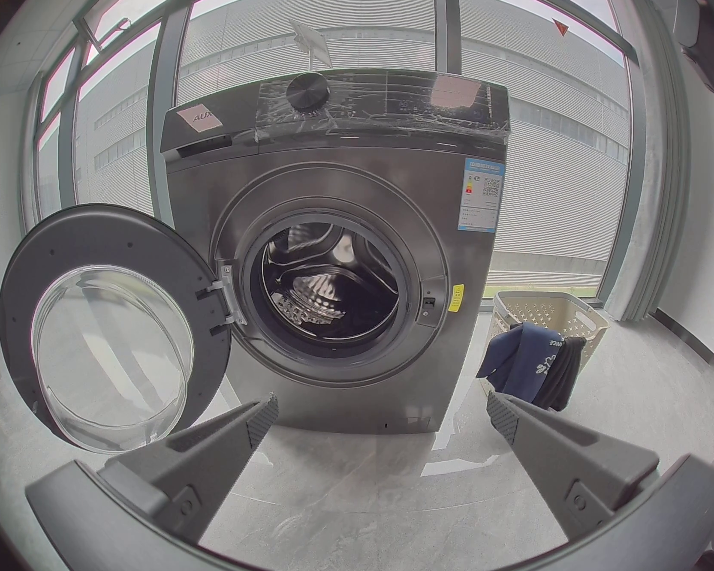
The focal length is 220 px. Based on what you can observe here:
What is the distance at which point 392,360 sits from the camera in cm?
45.3

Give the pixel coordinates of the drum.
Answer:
[327,283]

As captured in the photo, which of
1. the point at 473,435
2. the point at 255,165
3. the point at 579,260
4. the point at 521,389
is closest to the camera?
the point at 255,165

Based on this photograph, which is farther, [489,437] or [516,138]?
[516,138]

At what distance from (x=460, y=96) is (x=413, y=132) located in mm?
91

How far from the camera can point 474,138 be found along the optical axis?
0.844 feet

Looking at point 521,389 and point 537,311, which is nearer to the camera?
point 521,389

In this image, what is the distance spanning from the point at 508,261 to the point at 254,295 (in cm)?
131.1

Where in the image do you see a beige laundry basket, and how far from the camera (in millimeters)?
(550, 310), 674 millimeters

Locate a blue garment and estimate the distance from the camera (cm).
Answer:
(519, 359), 46.5 cm

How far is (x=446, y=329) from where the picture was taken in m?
0.400

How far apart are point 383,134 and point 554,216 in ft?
4.402

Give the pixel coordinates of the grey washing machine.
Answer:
(344, 256)

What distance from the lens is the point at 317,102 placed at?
0.829ft

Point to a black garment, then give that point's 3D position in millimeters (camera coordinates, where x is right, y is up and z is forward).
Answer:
(567, 369), at (596, -243, 446)

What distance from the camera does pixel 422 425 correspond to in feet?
1.806

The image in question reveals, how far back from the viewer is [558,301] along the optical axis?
2.141 ft

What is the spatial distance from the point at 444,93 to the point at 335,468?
83.7 cm

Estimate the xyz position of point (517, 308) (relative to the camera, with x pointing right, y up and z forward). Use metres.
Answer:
(0.579, -0.084, 0.685)

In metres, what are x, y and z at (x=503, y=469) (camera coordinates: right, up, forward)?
(0.399, -0.524, 0.432)

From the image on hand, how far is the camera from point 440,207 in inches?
12.18

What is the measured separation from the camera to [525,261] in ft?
3.694
